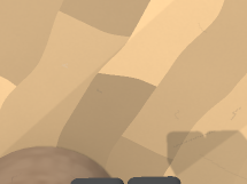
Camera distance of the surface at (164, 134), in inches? 7.0
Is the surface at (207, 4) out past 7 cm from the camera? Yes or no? Yes
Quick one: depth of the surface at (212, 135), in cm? 17.8
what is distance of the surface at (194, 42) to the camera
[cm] 16.1
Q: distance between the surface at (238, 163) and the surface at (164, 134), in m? 0.025
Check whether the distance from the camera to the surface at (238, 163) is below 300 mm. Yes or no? Yes
